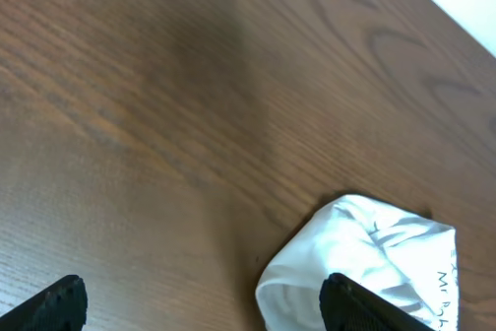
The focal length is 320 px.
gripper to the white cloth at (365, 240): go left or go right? Right.
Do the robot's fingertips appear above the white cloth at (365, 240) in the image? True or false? False.
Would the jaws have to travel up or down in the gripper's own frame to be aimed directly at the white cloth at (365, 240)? Down.
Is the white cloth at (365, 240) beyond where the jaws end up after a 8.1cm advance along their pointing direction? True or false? True.
